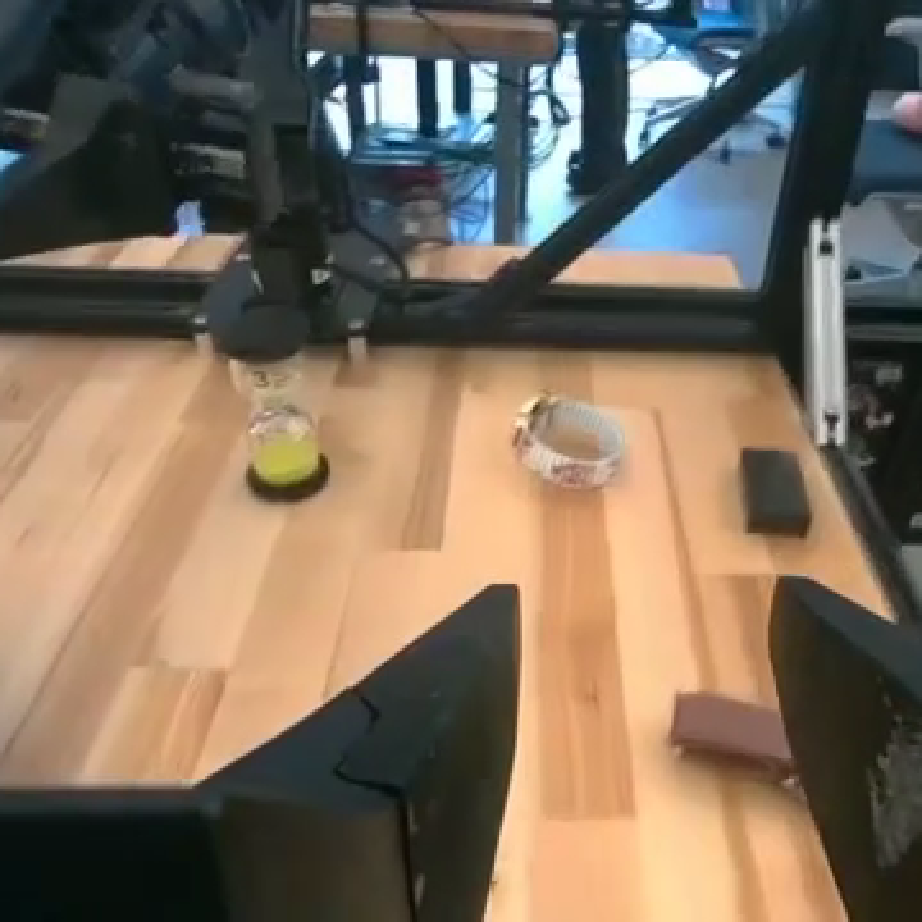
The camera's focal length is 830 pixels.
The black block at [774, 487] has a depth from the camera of 47.6 cm.
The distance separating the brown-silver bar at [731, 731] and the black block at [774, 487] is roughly 17.7 cm.
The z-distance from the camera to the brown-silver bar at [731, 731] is 33.6 cm.
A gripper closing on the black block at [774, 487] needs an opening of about 3.7 cm.
